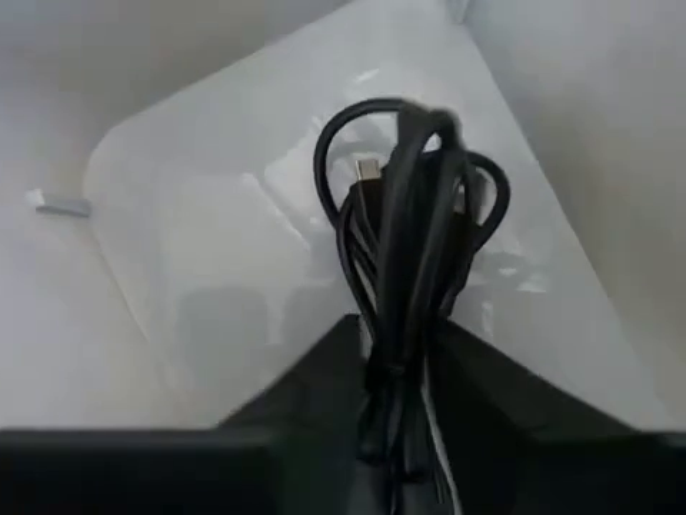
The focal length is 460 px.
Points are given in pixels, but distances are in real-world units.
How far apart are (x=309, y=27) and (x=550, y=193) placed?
0.272 ft

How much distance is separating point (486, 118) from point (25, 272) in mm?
123

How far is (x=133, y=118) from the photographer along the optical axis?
0.14 m

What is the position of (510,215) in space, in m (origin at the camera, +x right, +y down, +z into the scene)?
(0.047, -0.012, 0.128)

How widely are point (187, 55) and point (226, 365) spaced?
85mm

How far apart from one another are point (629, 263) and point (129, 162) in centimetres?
14.0

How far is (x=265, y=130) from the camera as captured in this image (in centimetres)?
13.4

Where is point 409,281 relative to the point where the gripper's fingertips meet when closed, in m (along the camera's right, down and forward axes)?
(0.002, -0.013, -0.006)

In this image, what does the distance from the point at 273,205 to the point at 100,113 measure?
0.05 metres

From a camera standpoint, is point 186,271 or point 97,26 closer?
point 97,26

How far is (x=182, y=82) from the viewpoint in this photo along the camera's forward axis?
0.13 metres

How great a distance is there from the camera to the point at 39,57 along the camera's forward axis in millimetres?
100

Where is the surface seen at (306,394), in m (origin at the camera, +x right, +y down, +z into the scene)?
(-0.005, 0.020, 0.068)

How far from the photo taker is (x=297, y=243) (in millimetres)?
133

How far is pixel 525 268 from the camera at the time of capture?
128 millimetres

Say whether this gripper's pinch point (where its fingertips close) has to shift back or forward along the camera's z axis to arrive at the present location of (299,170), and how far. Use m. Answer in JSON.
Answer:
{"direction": "forward", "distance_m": 0.024}

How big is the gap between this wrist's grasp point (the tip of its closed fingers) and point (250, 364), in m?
0.05

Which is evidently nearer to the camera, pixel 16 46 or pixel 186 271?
pixel 16 46

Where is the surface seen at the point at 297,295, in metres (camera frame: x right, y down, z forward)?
(-0.013, 0.011, 0.133)

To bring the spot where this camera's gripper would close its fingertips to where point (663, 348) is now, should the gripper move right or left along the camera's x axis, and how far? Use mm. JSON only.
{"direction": "right", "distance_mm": 69}

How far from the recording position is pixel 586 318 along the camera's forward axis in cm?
12.8

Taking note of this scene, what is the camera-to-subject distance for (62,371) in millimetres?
104

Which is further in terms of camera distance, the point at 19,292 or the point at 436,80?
the point at 436,80

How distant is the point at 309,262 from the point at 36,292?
6.6 cm

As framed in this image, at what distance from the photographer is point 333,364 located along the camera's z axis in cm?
7.8
